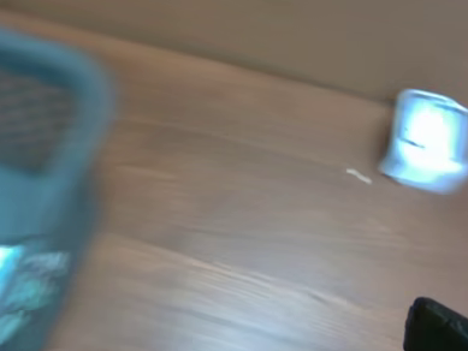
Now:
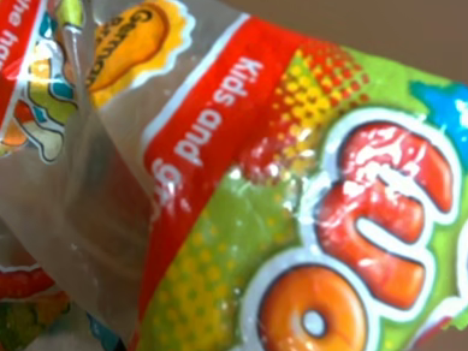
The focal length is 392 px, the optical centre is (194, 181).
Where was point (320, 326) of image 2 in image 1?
out of view
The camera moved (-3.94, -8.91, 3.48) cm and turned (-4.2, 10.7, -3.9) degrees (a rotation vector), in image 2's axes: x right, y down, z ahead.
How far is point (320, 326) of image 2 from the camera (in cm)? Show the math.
Same point in image 1: out of view, so can't triangulate
Depth ≈ 5.4 cm
